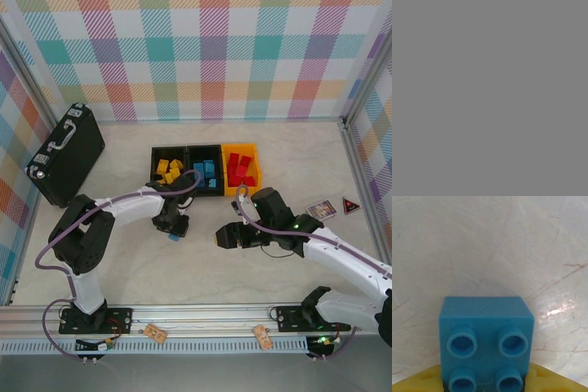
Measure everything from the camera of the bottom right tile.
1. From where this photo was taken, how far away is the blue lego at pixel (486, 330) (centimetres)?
7.0 centimetres.
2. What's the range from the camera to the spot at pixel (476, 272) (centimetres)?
8.2 centimetres.
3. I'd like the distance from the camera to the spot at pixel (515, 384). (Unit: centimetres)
7.4 centimetres.
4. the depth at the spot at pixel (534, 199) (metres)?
0.076 metres.
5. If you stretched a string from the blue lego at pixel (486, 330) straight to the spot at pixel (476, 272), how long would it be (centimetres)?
2.4 centimetres.
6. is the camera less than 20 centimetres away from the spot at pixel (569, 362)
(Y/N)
Y.
